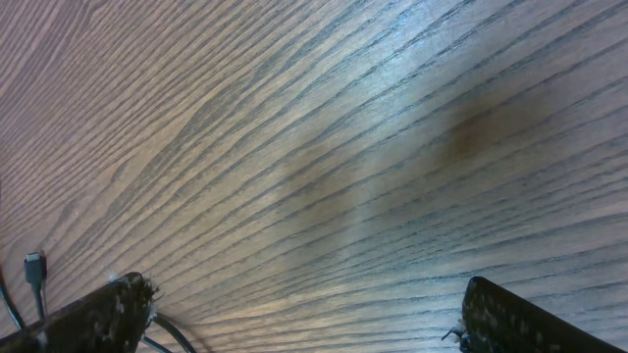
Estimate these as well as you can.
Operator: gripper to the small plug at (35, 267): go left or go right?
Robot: left
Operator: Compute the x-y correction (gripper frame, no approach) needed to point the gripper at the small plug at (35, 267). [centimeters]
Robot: left: 24.3; down: 11.7
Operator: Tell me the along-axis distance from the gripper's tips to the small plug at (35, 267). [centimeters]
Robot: 14.5
